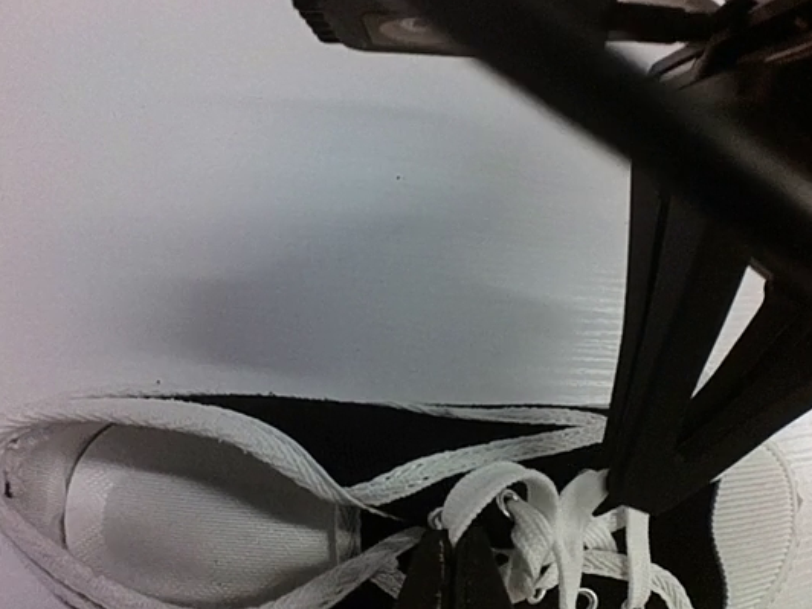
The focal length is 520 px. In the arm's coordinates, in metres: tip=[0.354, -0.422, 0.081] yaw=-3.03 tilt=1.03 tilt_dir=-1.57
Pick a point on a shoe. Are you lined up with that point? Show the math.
Shoe: at (258, 522)
Where the gripper would land, going straight down: (416, 565)
Gap right in the picture ≈ -0.046 m
Gap up in the picture ≈ 0.007 m
Picture right, in the arm's axes = (cos(yaw), sin(yaw)) = (cos(-3.03), sin(-3.03)) = (-0.994, -0.111)
Picture up, in the arm's axes = (-sin(yaw), cos(yaw)) = (0.111, -0.994)
Move = gap right × picture right + gap up × picture up = -0.046 × (-0.994, -0.111) + 0.007 × (0.111, -0.994) = (0.047, -0.002) m
New position = tip + move = (0.354, -0.422) + (0.047, -0.002) = (0.401, -0.424) m
Length of the move = √(0.047² + (-0.002)²) = 0.047 m
Lined up (within 0.02 m)? 0.047 ≥ 0.02, so no
